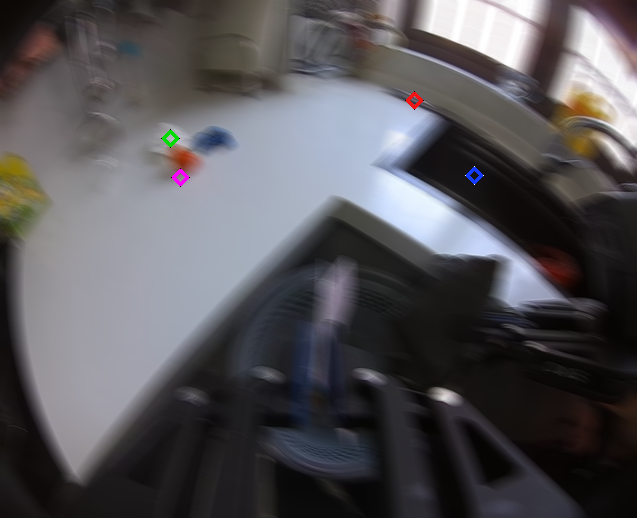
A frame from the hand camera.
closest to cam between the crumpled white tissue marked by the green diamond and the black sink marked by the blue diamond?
crumpled white tissue
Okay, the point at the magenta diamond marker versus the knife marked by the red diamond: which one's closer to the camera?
point at the magenta diamond marker
